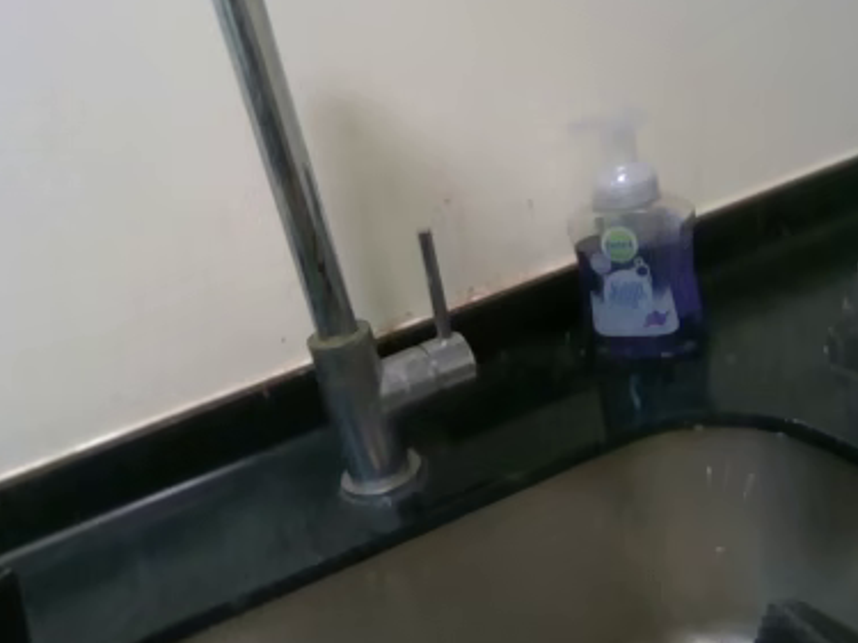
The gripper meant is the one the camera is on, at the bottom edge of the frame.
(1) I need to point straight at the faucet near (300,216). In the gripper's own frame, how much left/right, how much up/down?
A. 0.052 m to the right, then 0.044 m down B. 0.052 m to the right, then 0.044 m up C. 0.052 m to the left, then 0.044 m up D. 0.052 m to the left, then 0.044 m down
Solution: D
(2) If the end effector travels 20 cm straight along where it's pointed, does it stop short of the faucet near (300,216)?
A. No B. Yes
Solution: B
